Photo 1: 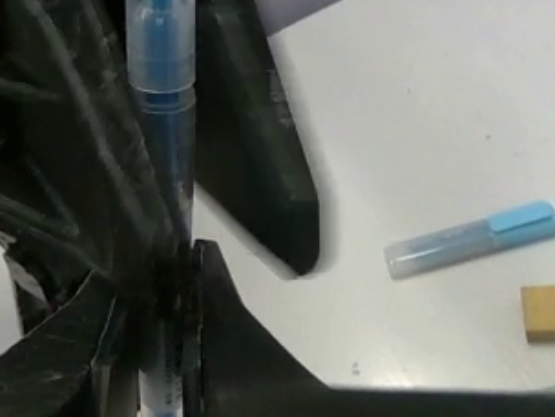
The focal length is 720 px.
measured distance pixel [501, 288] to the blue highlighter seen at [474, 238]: 4 centimetres.
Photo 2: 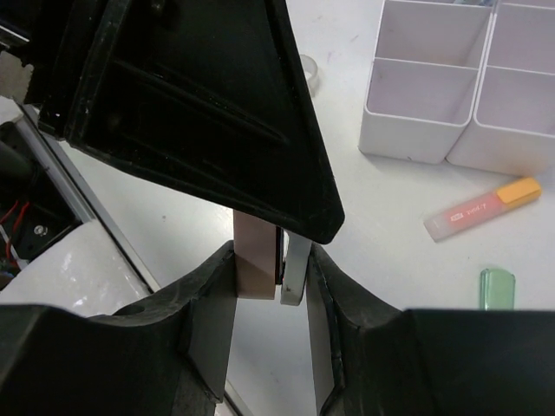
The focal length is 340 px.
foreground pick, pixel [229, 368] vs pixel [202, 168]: Pixel [202, 168].
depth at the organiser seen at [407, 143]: 34 centimetres.
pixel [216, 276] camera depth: 10 centimetres.
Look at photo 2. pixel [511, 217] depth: 33 centimetres.
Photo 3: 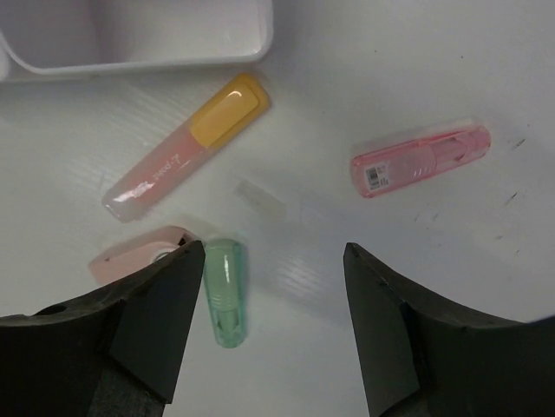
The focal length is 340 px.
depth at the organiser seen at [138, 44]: 18 centimetres.
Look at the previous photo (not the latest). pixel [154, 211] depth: 37 centimetres.
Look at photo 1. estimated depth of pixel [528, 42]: 64 centimetres.
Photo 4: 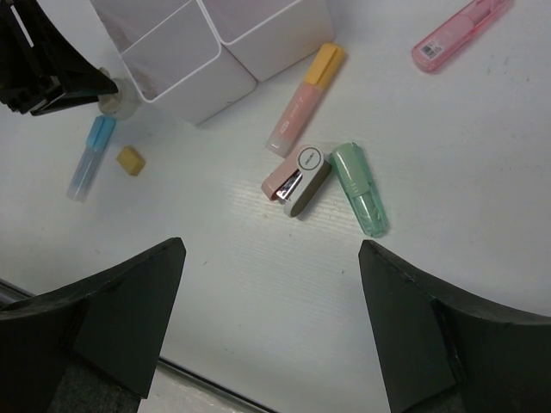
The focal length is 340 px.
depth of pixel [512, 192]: 25 centimetres.
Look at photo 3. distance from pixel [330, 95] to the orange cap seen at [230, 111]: 6 centimetres.
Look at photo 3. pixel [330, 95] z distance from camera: 20 centimetres.
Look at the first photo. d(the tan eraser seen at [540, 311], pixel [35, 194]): 40 centimetres.
